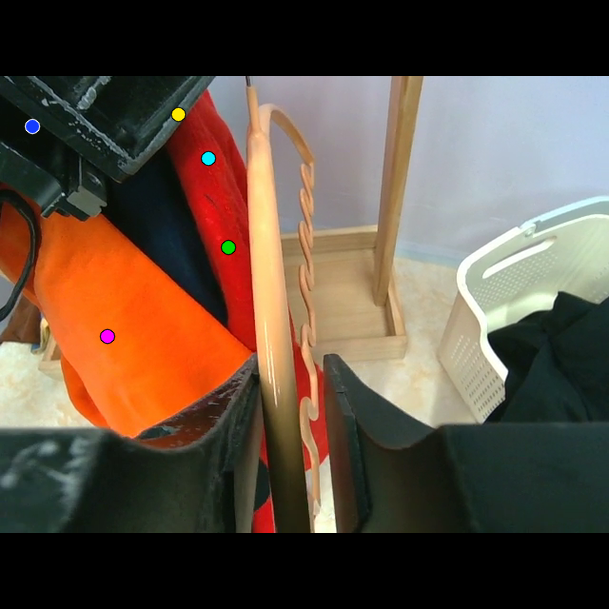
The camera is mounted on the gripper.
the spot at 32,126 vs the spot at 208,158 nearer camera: The spot at 32,126.
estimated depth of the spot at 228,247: 17 centimeters.
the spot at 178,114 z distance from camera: 13 centimeters.
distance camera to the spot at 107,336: 17 centimeters.
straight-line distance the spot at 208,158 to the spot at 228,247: 4 centimeters.
